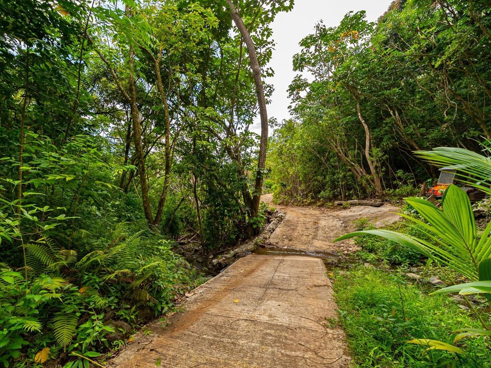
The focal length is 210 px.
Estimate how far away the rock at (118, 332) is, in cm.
187.6
